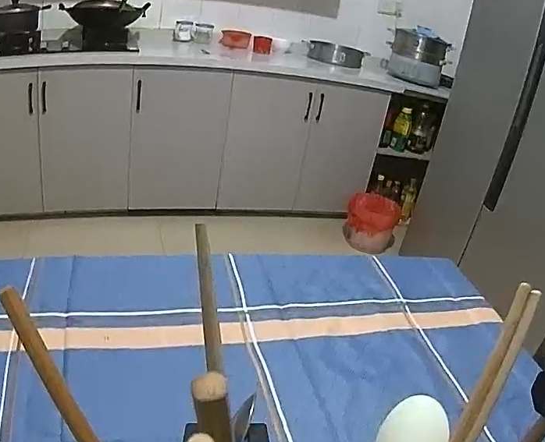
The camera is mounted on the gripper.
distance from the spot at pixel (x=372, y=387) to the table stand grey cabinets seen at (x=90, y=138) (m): 1.80
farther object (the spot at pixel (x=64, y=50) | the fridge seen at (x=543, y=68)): spot at pixel (x=64, y=50)
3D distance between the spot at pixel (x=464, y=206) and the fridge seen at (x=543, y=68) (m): 0.64
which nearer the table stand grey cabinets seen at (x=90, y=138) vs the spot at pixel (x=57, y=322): spot at pixel (x=57, y=322)
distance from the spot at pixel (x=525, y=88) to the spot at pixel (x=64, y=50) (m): 1.78
